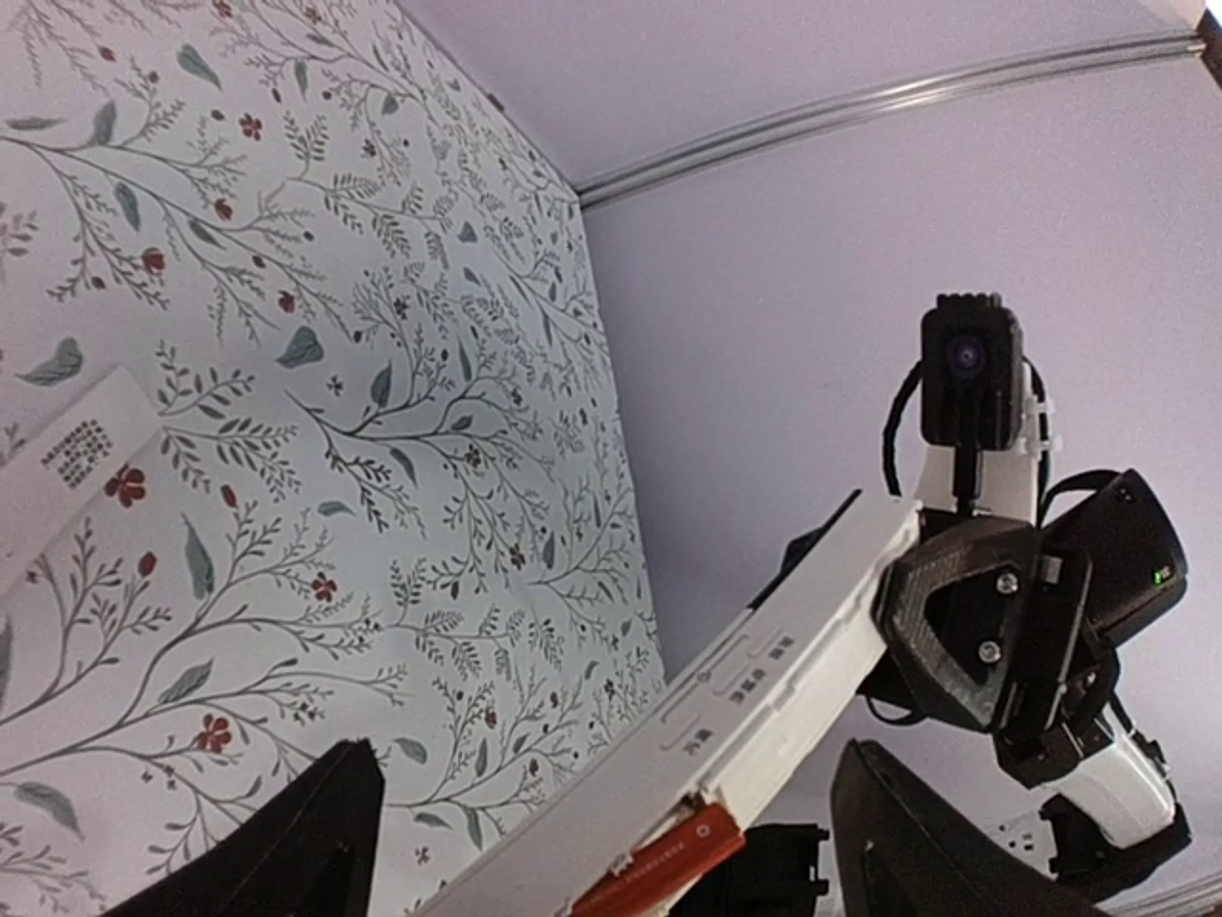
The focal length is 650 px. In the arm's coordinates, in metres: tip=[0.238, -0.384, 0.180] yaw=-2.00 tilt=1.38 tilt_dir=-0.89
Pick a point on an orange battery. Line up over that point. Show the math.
Orange battery: at (669, 864)
Going straight down, the gripper lands at: (96, 744)
Gap right in the image ≈ 0.016 m
Gap up in the image ≈ -0.013 m
Image right, in the arm's axes = (cos(yaw), sin(yaw)) = (cos(-2.00), sin(-2.00)) = (-0.416, -0.909)
Image up, in the arm's axes = (-sin(yaw), cos(yaw)) = (0.909, -0.416)
Move = gap right × image right + gap up × image up = 0.016 × (-0.416, -0.909) + (-0.013) × (0.909, -0.416) = (-0.018, -0.009) m
New position = tip + move = (0.238, -0.384) + (-0.018, -0.009) = (0.220, -0.393) m
Length of the move = √((-0.018)² + (-0.009)²) = 0.02012 m
Lined up before the move (within 0.02 m)? 0.02012 ≥ 0.02, so no
